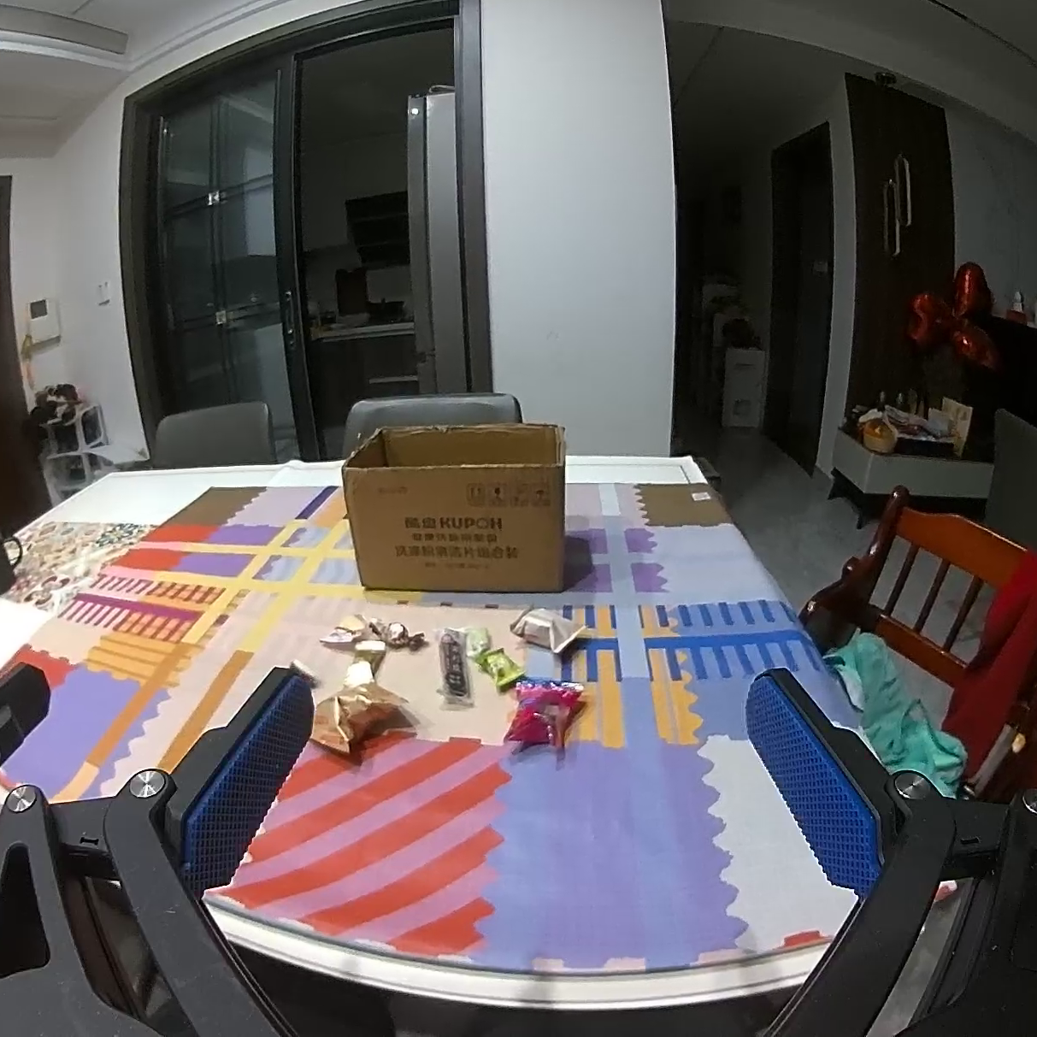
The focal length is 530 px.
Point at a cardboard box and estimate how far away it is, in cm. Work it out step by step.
Position in the image: (444, 506)
Edge pixels: (347, 508), (563, 508)
Size in the image = 563 - 347 = 216 px
Physical size ≈ 22.9 cm
Distance = focal length · physical size / size in the image = 530 · 22.9 / 216 = 56.2 cm
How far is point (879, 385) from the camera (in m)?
2.222
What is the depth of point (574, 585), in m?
0.594
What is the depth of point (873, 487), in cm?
207.7
